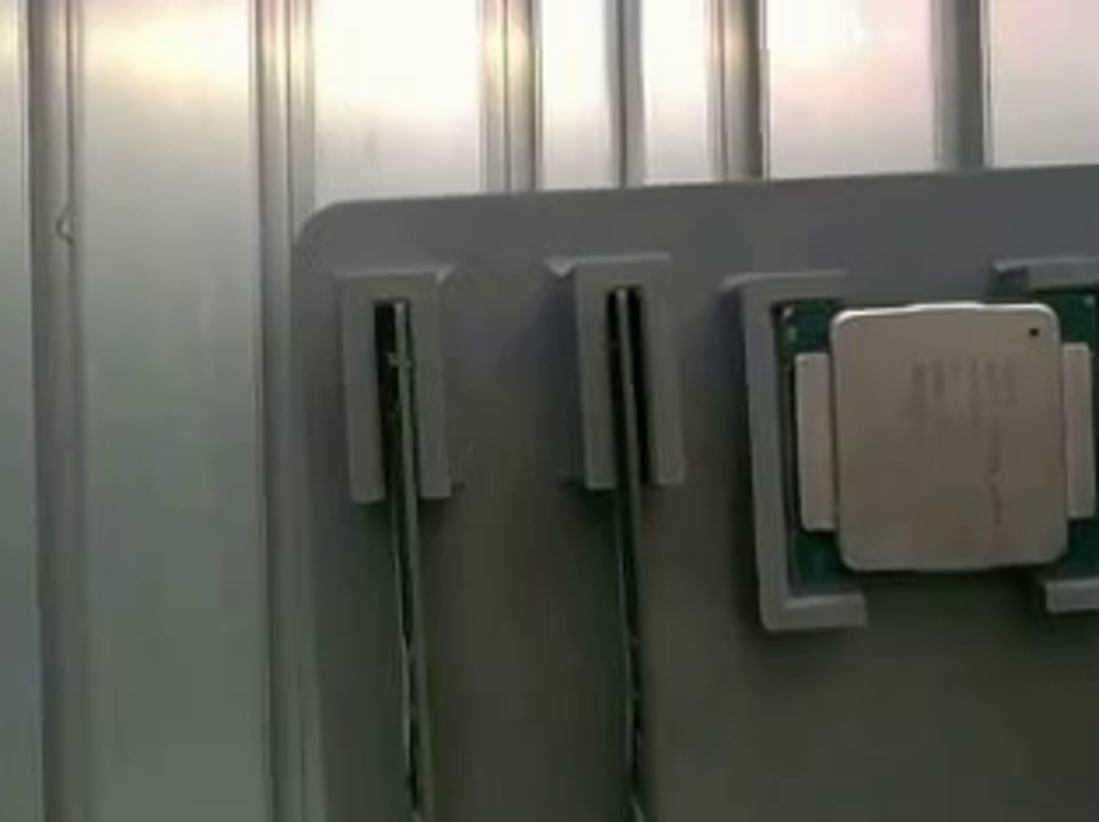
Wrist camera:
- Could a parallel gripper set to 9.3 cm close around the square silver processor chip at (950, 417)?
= Yes
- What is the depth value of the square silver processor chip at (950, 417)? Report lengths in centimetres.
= 22.2
